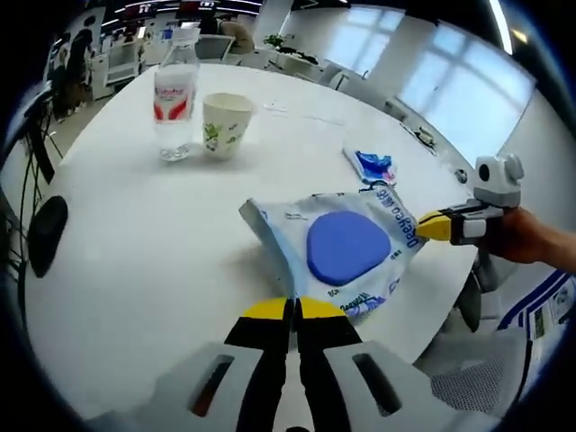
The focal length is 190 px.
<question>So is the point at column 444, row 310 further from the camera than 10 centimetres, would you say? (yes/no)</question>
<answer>Yes.</answer>
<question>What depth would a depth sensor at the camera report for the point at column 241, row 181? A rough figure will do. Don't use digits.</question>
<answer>Twenty-four centimetres.</answer>
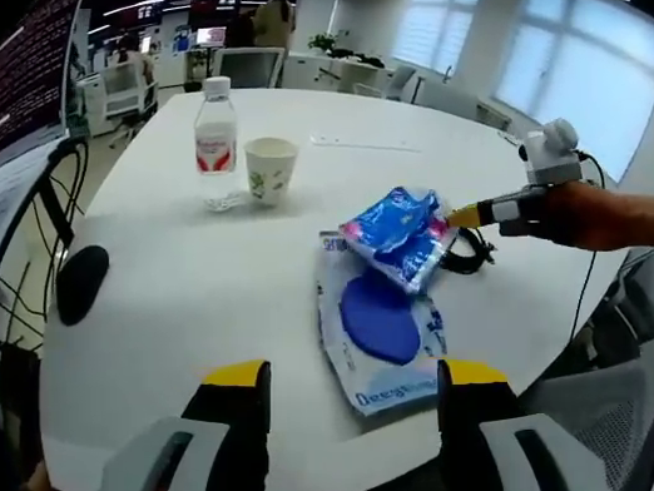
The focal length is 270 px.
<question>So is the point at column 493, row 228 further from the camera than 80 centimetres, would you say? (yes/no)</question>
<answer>No.</answer>
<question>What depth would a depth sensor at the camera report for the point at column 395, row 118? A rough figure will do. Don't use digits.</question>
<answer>Eighty-five centimetres.</answer>
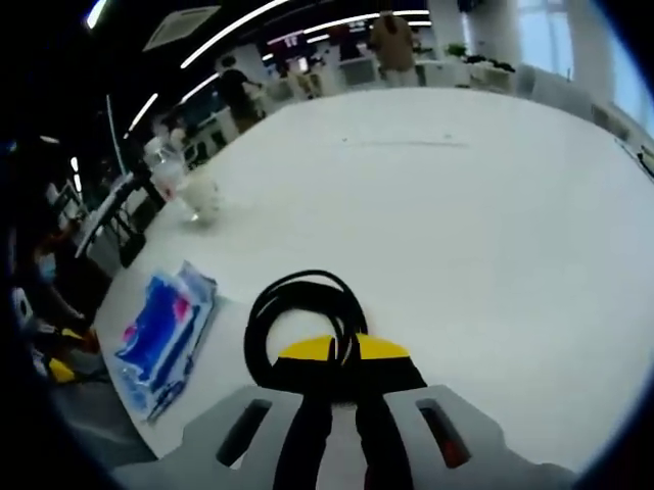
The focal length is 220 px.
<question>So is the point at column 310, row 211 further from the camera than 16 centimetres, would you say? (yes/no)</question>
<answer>Yes.</answer>
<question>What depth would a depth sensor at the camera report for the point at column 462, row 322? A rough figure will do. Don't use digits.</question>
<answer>Thirteen centimetres.</answer>
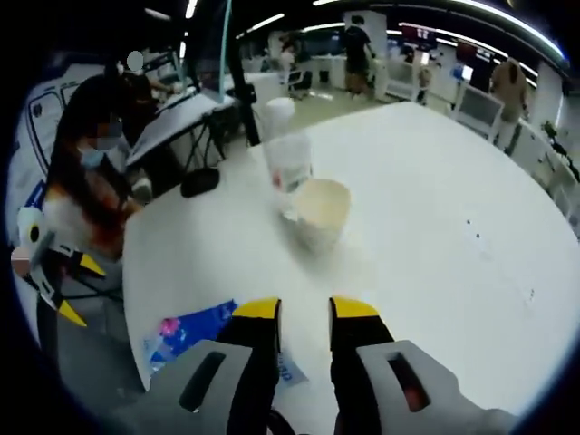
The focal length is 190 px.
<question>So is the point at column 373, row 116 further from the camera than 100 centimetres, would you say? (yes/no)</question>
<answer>No.</answer>
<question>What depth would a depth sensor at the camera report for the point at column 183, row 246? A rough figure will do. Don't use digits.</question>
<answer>Twenty-eight centimetres.</answer>
